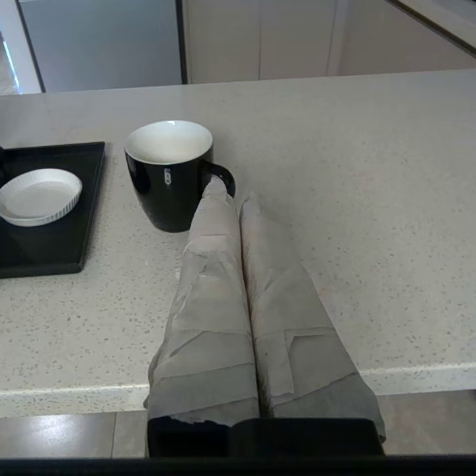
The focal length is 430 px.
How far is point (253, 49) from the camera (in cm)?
167.2
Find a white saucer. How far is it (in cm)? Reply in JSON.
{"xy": [36, 199], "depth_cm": 46.1}
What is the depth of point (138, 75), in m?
1.642
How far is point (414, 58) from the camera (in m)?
1.165
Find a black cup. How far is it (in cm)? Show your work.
Pixel: (170, 144)
Endpoints: (136, 192), (212, 154)
Size in pixels = √((212 - 136)² + (192 - 154)²) = 85 px
True size ≈ 7.9 cm
Depth = focal length × true size / size in pixels = 430 × 7.9 / 85 = 40.0 cm
